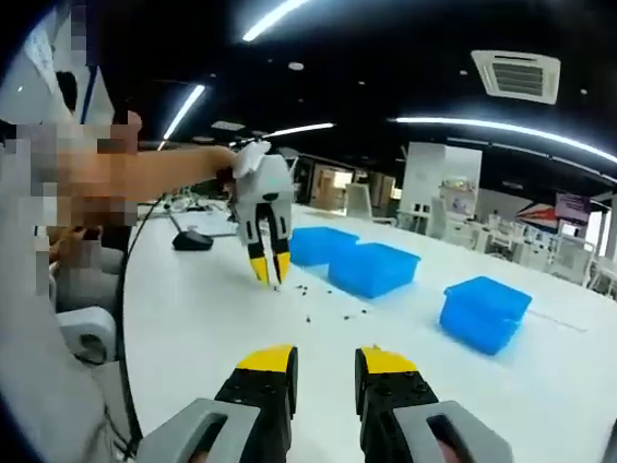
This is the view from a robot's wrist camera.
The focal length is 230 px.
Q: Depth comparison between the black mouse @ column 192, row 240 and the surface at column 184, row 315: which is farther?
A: The black mouse @ column 192, row 240.
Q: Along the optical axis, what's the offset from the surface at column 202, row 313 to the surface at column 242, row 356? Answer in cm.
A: Approx. -6 centimeters.
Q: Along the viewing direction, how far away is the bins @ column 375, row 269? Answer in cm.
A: Approx. 35 centimeters.
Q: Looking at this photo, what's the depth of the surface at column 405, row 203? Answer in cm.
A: Approx. 477 centimeters.
